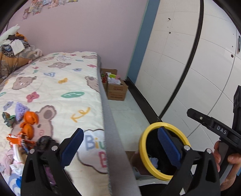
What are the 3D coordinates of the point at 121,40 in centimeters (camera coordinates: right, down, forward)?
(2.2, -105.8, 133.5)

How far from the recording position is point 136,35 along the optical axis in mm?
1313

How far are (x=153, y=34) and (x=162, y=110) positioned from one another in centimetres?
100.5

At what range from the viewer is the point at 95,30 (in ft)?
3.628

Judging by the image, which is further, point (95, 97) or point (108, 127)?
point (95, 97)

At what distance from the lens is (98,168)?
6.88 inches

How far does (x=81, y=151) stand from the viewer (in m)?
0.195

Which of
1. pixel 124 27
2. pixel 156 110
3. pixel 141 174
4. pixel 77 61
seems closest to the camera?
pixel 141 174

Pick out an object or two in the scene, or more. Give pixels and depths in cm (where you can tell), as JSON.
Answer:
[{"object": "mattress", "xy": [105, 105], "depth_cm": 40.6}, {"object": "lilac foam net", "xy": [153, 161]}]

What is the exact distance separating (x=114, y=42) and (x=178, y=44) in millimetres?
1062

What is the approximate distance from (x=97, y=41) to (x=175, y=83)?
1321mm

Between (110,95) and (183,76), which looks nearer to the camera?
(183,76)

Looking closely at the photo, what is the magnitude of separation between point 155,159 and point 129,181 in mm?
332

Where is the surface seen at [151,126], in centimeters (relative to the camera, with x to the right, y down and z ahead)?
(13.2, 10.3, 36.9)

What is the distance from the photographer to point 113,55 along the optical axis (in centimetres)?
148.4

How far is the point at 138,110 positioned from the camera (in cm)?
133.2

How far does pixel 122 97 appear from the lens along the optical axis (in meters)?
1.388

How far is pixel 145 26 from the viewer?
1083 mm
